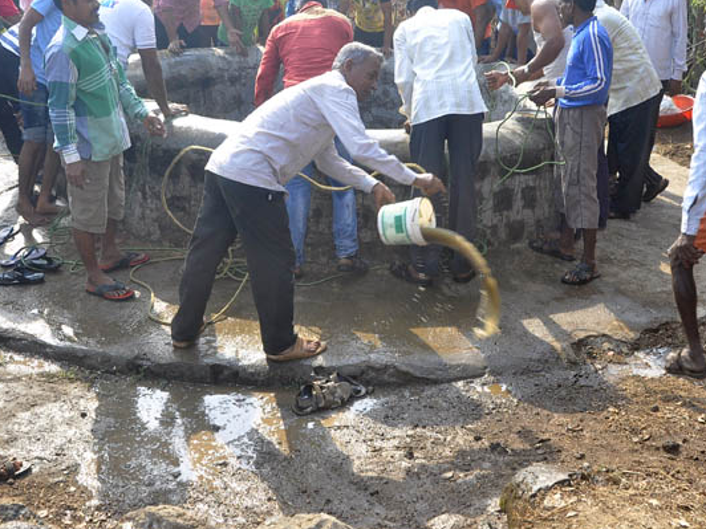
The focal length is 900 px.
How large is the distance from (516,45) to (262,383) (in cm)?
499

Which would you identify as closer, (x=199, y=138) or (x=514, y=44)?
(x=199, y=138)

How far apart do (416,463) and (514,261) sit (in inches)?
90.8

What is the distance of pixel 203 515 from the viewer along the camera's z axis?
3.56 metres

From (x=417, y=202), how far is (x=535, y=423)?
119 cm

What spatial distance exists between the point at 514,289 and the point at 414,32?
5.57 feet

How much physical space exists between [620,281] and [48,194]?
392cm

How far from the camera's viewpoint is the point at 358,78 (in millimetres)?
4485

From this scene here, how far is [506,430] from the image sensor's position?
415cm

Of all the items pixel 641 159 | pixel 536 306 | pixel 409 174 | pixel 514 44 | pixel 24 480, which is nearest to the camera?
pixel 24 480

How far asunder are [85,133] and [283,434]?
2158 mm

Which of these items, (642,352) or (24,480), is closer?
(24,480)

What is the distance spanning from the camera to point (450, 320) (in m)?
5.16

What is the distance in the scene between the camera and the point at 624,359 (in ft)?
15.7

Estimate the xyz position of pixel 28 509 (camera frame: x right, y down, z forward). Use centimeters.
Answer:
(-123, 93, 344)

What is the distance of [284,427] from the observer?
420 cm

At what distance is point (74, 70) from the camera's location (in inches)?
194

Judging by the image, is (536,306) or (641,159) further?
(641,159)

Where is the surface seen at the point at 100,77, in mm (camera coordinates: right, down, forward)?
(-1417, -1049, 5048)

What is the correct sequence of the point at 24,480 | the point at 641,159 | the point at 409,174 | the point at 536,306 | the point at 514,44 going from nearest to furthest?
the point at 24,480
the point at 409,174
the point at 536,306
the point at 641,159
the point at 514,44

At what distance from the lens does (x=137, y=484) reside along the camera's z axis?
12.3 feet

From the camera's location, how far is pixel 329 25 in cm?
559

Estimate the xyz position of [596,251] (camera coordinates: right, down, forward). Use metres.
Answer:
(1.65, -0.09, 6.12)
